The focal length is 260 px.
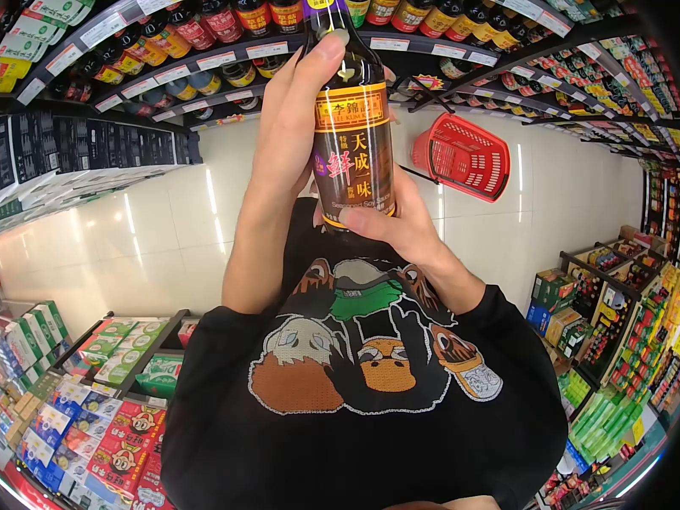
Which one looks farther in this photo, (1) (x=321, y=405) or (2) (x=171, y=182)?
(2) (x=171, y=182)

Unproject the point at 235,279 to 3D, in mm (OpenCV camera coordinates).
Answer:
(-120, 29, 284)

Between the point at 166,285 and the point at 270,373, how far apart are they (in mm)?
1575

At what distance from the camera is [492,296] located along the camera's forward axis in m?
0.34

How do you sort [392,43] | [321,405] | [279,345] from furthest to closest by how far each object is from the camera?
[392,43], [279,345], [321,405]

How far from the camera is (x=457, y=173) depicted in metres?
1.25

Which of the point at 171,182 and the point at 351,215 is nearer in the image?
the point at 351,215

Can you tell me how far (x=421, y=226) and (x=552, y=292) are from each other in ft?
6.20

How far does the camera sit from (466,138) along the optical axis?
3.449 ft

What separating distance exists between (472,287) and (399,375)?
168 mm

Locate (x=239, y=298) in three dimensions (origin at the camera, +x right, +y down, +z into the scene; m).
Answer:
(-0.121, 0.054, 0.299)

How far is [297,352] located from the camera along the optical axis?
0.24 meters

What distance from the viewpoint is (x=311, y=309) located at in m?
0.29

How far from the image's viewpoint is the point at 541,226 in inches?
56.59

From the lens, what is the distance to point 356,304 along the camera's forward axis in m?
0.30

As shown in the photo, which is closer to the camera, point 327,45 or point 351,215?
point 327,45

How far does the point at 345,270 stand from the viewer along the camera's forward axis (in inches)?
13.84

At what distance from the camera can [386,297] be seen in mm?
302

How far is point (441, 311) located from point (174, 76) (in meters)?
0.74

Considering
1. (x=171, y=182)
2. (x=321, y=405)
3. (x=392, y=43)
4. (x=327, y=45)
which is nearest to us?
(x=327, y=45)

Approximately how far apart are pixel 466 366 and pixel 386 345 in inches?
3.51

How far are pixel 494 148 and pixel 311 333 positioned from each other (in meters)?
1.23

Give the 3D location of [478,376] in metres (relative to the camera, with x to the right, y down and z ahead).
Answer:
(0.142, 0.122, 0.216)
